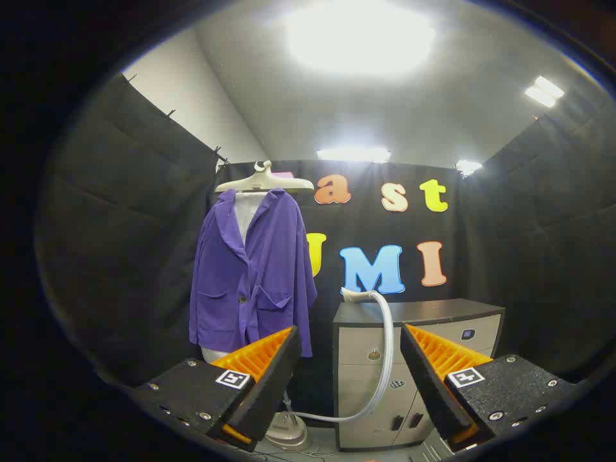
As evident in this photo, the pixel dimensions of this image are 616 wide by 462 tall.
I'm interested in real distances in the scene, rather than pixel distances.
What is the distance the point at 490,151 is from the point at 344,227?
3072 millimetres

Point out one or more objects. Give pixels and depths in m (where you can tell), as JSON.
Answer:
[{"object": "purple jacket", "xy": [250, 276], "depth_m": 0.585}, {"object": "cabinet", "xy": [421, 312], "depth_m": 0.548}, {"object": "pale hanger", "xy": [264, 183]}]

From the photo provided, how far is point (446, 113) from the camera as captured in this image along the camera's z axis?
1.808 m

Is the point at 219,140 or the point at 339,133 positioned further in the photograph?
the point at 339,133

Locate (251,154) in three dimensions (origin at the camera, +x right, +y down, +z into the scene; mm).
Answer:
(-846, -1233, 2775)

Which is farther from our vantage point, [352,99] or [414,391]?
[352,99]

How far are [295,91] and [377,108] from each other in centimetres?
102.8

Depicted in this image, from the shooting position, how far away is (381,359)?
44.4 centimetres

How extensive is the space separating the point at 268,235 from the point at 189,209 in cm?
88.7

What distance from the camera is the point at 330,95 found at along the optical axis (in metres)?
1.985

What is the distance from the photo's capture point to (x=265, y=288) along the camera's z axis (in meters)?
0.576

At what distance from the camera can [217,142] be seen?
6.293 feet

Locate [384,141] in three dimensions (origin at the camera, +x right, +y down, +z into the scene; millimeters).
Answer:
(1043, -1529, 2684)

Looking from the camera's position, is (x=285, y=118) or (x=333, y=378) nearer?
(x=333, y=378)

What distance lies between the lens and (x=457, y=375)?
0.053 metres

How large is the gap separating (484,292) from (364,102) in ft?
8.249

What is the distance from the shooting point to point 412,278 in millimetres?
1026

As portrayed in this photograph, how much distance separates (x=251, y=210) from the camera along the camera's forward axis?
70.4cm
